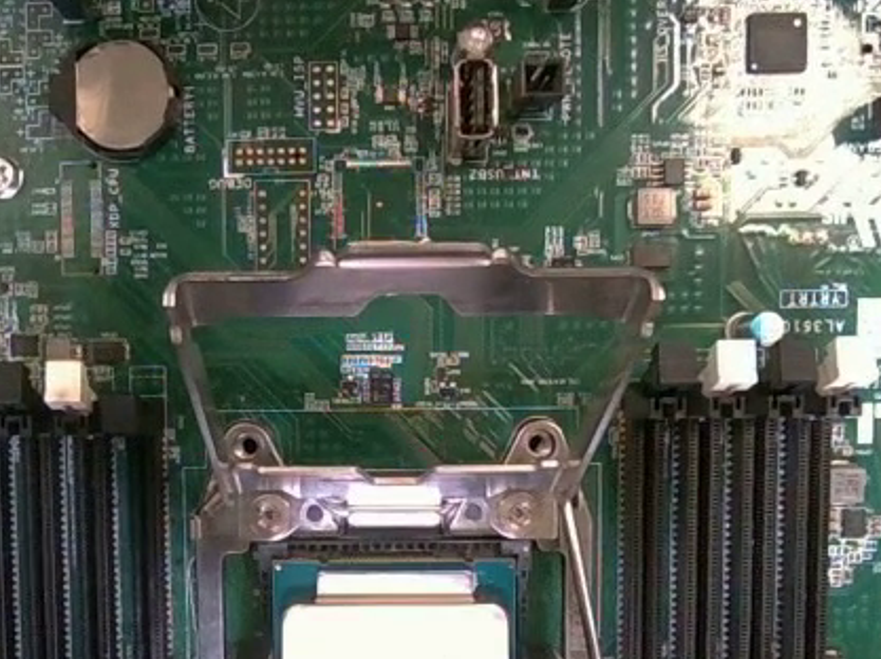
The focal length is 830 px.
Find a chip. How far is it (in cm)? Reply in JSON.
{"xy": [778, 36], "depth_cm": 15.2}
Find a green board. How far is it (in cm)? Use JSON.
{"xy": [829, 222], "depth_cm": 15.4}
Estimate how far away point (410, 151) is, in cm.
15.6
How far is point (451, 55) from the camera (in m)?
0.154
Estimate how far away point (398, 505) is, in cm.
15.2
